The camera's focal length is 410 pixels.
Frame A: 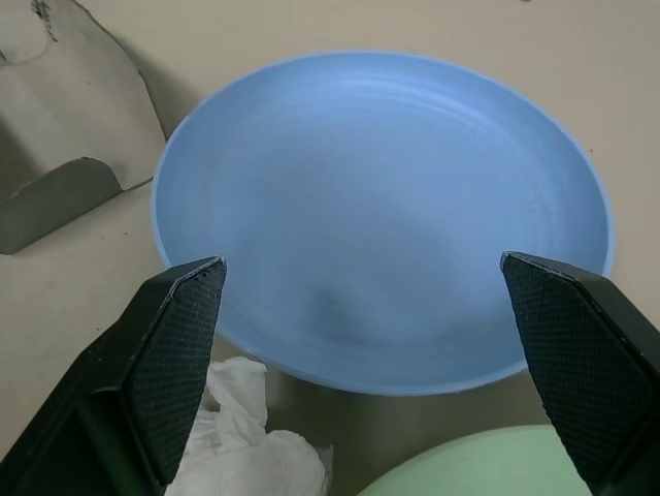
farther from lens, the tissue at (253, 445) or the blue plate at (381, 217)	blue plate
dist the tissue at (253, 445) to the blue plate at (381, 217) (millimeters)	117
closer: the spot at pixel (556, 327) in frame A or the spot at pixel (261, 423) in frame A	spot at pixel (556, 327) in frame A
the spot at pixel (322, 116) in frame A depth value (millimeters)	234
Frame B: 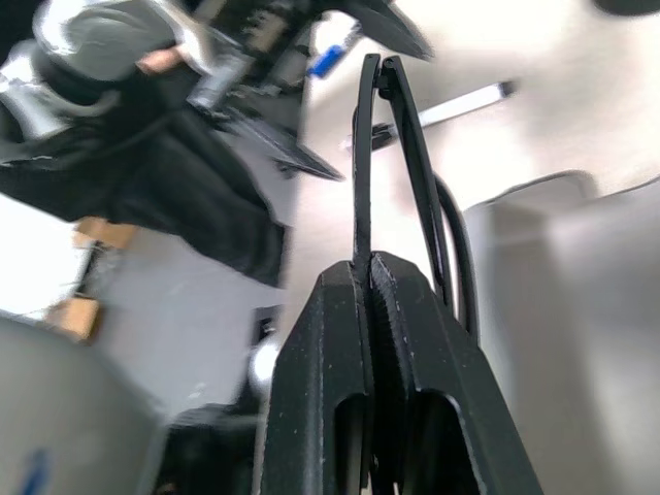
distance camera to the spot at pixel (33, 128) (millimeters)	281
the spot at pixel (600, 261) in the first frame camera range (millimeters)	158
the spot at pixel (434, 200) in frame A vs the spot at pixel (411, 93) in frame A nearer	spot at pixel (434, 200) in frame A
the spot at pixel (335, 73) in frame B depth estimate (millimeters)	363
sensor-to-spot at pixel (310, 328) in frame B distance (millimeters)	68
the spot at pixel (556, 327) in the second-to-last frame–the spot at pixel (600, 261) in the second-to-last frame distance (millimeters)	103
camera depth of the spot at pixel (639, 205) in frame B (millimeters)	161
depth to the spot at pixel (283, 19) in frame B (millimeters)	214
